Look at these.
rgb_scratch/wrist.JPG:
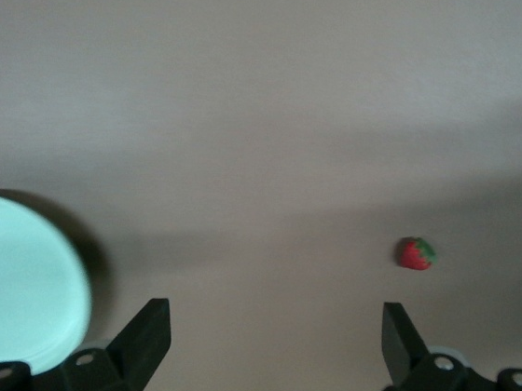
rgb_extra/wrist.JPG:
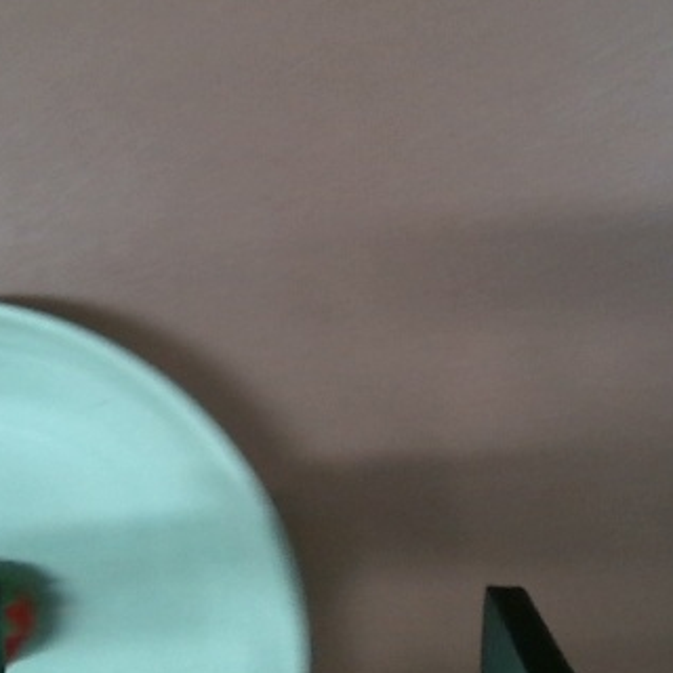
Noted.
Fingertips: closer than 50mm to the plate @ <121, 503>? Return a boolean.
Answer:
False
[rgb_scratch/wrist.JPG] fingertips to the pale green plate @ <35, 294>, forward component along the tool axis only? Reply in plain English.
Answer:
Moving straight along its axis, the tool tip reaches the level of the pale green plate @ <35, 294> after 181mm.
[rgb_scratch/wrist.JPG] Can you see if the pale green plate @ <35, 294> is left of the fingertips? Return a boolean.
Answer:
True
